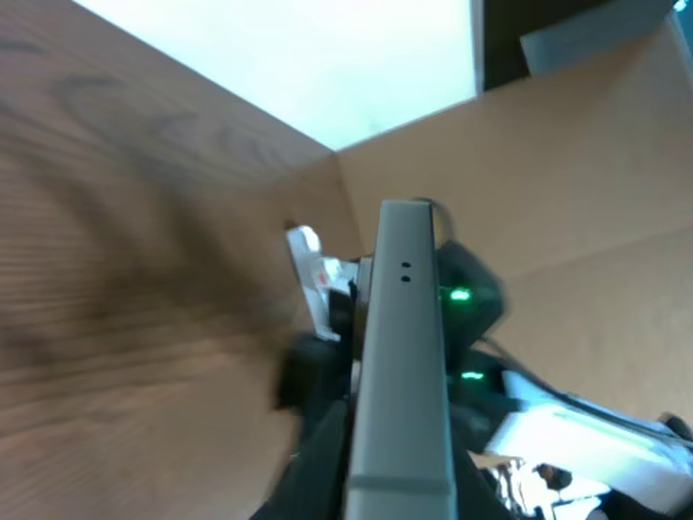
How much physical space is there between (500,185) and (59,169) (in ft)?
2.841

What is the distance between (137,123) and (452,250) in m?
0.333

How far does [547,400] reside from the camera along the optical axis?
372 millimetres

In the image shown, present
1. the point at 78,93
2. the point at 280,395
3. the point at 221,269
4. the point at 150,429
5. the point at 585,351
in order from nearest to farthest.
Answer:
1. the point at 280,395
2. the point at 150,429
3. the point at 78,93
4. the point at 221,269
5. the point at 585,351

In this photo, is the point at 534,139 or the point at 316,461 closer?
the point at 316,461

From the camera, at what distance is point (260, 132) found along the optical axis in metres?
0.762

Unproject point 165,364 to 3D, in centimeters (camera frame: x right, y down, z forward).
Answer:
(-14.9, 8.7, 40.3)

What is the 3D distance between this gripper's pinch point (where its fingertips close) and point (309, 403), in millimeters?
179

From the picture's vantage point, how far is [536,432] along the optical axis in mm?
364

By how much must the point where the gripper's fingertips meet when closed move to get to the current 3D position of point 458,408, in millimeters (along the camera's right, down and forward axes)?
(80, 81, 261)

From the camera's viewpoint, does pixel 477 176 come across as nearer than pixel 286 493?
No

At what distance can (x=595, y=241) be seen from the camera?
960mm

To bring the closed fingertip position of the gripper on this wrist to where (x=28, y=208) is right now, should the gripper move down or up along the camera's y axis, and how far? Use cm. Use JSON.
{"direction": "up", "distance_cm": 6.8}

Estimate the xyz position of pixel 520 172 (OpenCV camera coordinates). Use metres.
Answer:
(0.385, -0.193, 1.006)

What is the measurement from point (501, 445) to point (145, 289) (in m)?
0.321

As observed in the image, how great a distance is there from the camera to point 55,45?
40.0cm

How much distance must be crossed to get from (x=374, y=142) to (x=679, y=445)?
88.0 centimetres

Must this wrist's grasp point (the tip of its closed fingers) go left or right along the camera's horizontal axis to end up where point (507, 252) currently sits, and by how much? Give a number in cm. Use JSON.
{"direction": "right", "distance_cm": 35.3}

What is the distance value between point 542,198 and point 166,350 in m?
0.849

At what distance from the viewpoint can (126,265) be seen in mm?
398

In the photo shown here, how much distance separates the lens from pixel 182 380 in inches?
16.43

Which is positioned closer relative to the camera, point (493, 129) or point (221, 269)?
point (221, 269)

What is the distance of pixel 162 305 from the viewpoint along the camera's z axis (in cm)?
42.4

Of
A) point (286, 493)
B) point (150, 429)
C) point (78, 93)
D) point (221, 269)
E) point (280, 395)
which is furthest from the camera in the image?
point (221, 269)

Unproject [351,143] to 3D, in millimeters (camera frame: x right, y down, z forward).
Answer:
(14, -279, 1129)

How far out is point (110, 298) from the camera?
37.1 cm
